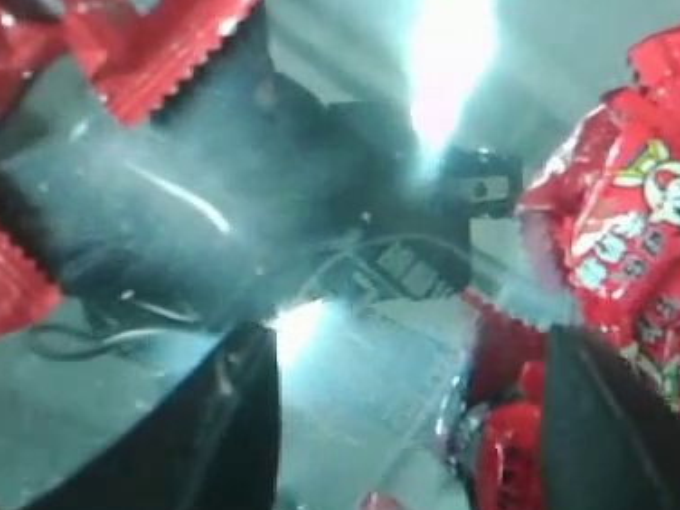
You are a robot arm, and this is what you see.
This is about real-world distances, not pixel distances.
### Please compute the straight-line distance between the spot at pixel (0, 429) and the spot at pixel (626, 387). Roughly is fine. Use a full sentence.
The straight-line distance between the spot at pixel (0, 429) and the spot at pixel (626, 387) is 0.10m.

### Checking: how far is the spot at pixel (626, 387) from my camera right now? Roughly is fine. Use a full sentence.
The spot at pixel (626, 387) lies at roughly 0.10m from the camera.

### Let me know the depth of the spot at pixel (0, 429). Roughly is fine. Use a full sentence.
The spot at pixel (0, 429) lies at roughly 0.15m from the camera.

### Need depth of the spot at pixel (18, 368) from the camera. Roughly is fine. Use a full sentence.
Looking through the camera, the spot at pixel (18, 368) is about 0.14m away.

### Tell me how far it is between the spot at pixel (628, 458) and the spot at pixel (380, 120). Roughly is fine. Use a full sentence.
The spot at pixel (628, 458) and the spot at pixel (380, 120) are 0.07m apart.

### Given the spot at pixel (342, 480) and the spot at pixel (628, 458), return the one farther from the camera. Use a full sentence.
Between the spot at pixel (342, 480) and the spot at pixel (628, 458), the object deeper in the scene is the spot at pixel (342, 480).

